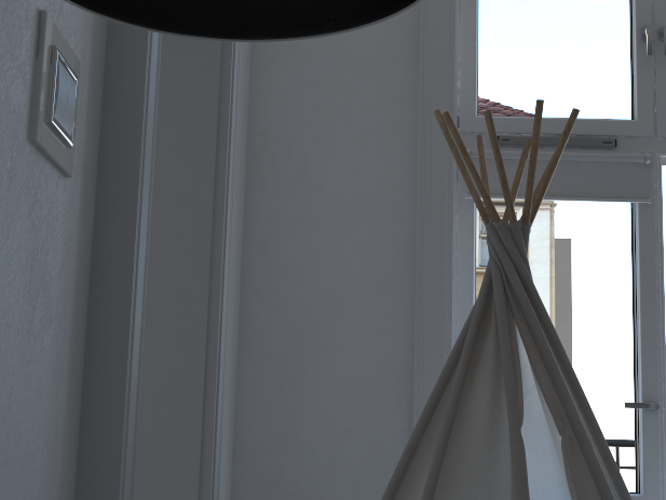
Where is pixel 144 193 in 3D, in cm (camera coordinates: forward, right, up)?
(118, -23, 7)

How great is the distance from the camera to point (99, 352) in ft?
3.58

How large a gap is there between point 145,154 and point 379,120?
178 centimetres

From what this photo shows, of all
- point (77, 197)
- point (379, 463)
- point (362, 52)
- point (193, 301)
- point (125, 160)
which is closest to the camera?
point (77, 197)

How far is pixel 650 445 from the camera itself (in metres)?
2.81

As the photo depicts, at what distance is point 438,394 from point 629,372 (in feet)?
3.35

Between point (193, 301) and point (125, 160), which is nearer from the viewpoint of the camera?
point (125, 160)

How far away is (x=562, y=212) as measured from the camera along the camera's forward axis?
297cm

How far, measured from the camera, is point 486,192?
83.8 inches

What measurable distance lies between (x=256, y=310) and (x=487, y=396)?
3.14ft

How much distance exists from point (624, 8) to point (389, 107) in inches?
33.8

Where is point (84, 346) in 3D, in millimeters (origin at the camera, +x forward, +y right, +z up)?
(1091, -285, -110)

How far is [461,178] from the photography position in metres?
2.98

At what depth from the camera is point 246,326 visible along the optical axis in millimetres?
2767

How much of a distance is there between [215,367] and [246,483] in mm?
851

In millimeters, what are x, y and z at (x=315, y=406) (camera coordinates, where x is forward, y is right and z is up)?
(2721, -49, -448)

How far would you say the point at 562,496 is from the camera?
85.7 inches

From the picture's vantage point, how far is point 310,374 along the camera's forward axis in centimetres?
274

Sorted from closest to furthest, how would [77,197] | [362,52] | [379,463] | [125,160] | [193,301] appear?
[77,197]
[125,160]
[193,301]
[379,463]
[362,52]

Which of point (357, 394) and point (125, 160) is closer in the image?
point (125, 160)

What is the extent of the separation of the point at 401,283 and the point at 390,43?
74 centimetres

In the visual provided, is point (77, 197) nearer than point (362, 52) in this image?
Yes

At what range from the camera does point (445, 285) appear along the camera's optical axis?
2.75 meters
